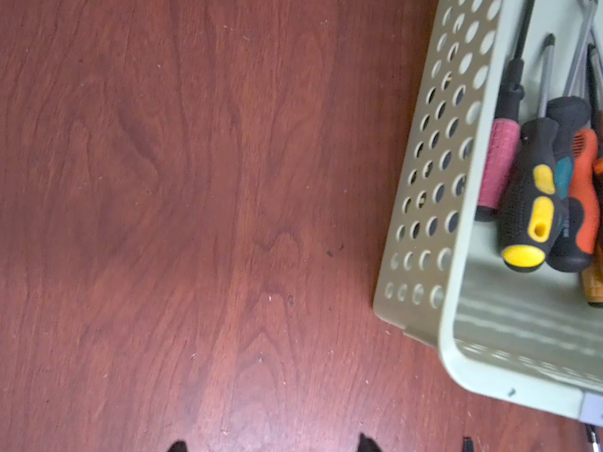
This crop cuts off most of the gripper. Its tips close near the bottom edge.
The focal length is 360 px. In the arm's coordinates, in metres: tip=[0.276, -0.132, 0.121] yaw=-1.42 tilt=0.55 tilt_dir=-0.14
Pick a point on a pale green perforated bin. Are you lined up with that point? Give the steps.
Pale green perforated bin: pixel (507, 378)
Going straight down, the gripper lands at: (245, 352)
Gap right in the picture ≈ 0.093 m
Gap up in the picture ≈ 0.005 m (measured in the arm's xy plane; from this camera angle, the point appears below the landing spot)
Picture right, in the arm's axes = (cos(yaw), sin(yaw)) = (cos(-1.42), sin(-1.42)) = (0.150, -0.989)
Picture up, in the arm's axes = (-sin(yaw), cos(yaw)) = (0.989, 0.150)
Move = gap right × picture right + gap up × picture up = 0.093 × (0.150, -0.989) + 0.005 × (0.989, 0.150) = (0.019, -0.091) m
Goal = tip + move = (0.276, -0.132) + (0.019, -0.091) = (0.295, -0.223) m
Distance to move = √(0.019² + (-0.091)²) = 0.093 m
Lined up (within 0.02 m)? 0.093 ≥ 0.02, so no
